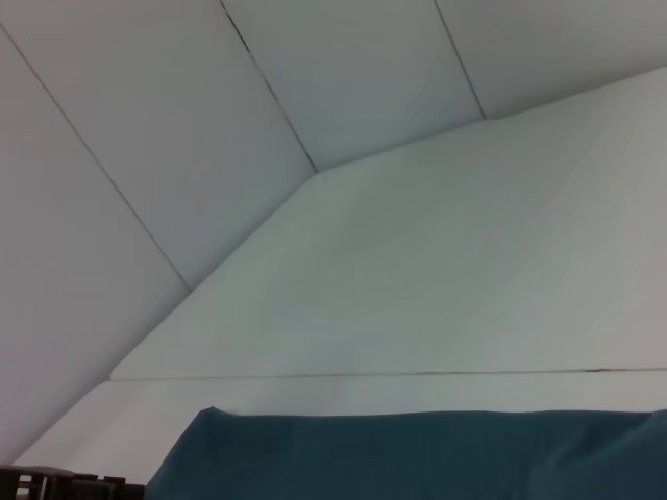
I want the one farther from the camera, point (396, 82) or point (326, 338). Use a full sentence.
Of point (396, 82) and point (326, 338), the one with the larger depth is point (396, 82).

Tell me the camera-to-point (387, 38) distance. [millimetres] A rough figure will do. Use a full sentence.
From the lens, point (387, 38) is about 1075 mm away.

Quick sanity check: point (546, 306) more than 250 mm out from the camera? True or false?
true

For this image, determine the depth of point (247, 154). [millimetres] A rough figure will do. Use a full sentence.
The depth of point (247, 154) is 1226 mm.

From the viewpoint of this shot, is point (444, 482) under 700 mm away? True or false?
true

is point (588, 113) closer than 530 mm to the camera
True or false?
false

